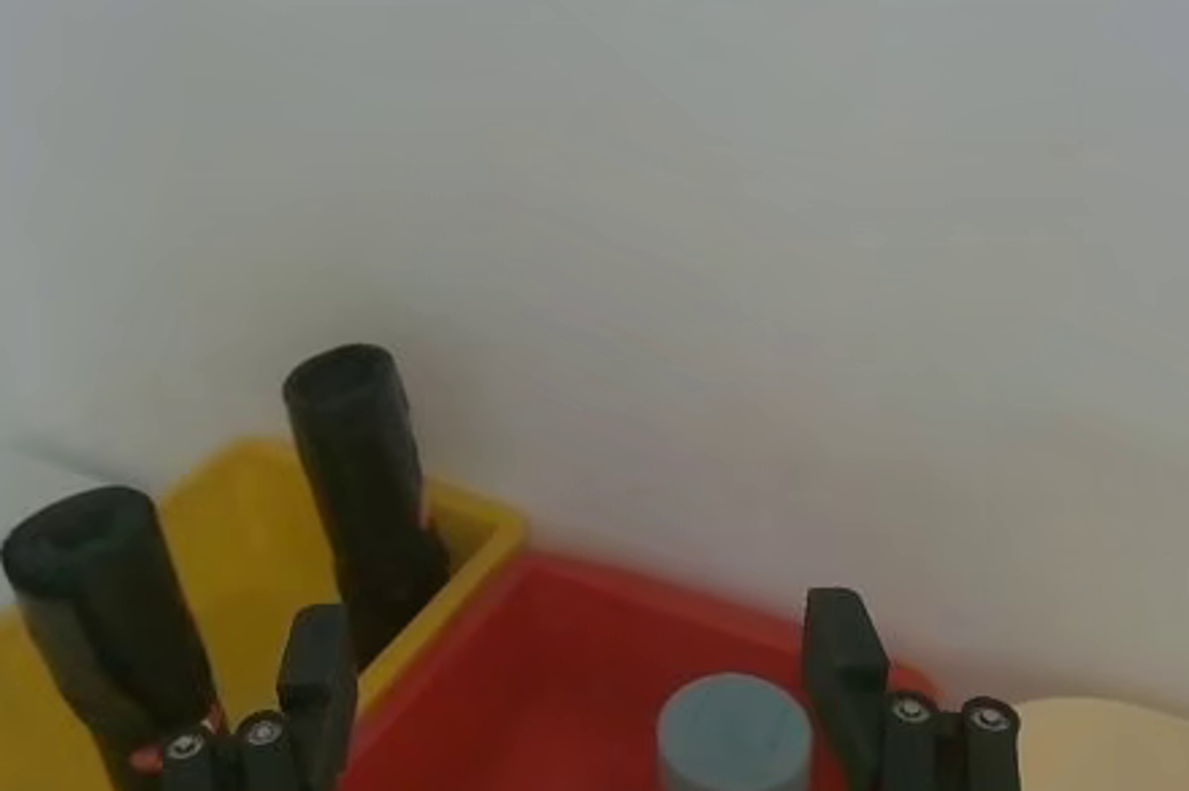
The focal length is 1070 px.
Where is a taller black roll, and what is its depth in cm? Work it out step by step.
Position in the image: (88, 564)
Opposite edges: (71, 704), (201, 650)
Span in pixels = √((201 − 71)² + (704 − 650)²) = 141 px
Physical span ≈ 4.7 cm
Depth = focal length × physical span ÷ span in pixels = 1070 × 4.7 ÷ 141 = 35.7 cm
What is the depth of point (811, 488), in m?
0.40
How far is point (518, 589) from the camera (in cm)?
44.8
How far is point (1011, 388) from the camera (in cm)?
33.6
